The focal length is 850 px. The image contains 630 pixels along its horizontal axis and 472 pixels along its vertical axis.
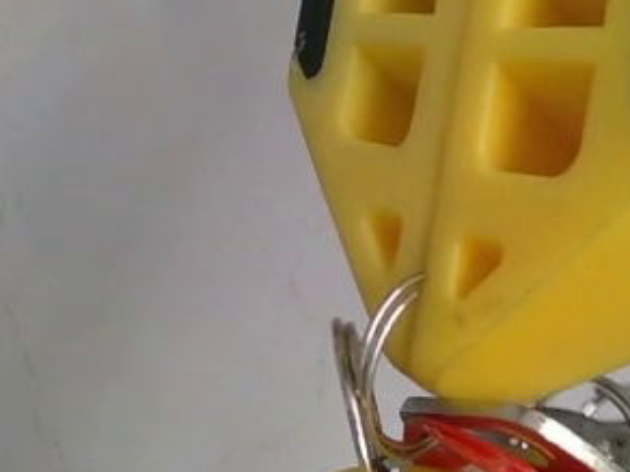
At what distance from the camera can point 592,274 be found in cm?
7.2

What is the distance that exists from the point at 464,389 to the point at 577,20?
0.037 m

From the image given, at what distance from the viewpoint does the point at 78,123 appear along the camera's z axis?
65.6 cm

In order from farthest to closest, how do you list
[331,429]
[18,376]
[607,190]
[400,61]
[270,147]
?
[270,147]
[18,376]
[331,429]
[400,61]
[607,190]

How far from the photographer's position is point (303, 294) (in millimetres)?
537

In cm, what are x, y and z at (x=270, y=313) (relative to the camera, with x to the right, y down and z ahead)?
(-2.7, 4.8, 53.2)

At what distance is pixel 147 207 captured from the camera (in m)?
0.596

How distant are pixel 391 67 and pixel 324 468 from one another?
15.80 inches

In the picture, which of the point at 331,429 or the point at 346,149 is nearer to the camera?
the point at 346,149

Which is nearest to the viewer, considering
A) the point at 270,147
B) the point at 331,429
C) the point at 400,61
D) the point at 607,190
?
the point at 607,190

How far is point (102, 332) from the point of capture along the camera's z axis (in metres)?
0.537

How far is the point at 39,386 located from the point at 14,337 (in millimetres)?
43

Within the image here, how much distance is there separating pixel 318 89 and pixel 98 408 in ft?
1.453

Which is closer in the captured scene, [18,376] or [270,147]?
[18,376]

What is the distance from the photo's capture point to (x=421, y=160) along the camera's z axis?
0.276ft

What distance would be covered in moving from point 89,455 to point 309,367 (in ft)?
0.431

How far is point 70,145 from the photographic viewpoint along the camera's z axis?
0.641m

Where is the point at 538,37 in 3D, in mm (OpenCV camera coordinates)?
(20, -18, 74)

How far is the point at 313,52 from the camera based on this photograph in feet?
0.318

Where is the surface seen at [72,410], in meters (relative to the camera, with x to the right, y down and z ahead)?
(-0.139, 0.101, 0.505)

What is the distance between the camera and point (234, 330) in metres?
0.527

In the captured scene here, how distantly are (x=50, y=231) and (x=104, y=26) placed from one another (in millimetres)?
222

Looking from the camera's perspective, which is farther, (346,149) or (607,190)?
(346,149)
